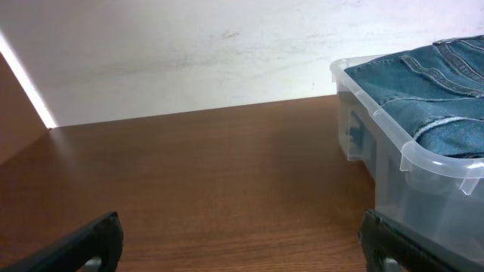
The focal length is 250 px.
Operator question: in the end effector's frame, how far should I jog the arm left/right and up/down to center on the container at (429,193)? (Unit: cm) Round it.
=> right by 14cm and down by 5cm
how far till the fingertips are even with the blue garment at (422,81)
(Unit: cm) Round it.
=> 21cm
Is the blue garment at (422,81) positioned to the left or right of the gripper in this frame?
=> right
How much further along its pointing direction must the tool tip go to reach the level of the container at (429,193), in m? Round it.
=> 0.08m
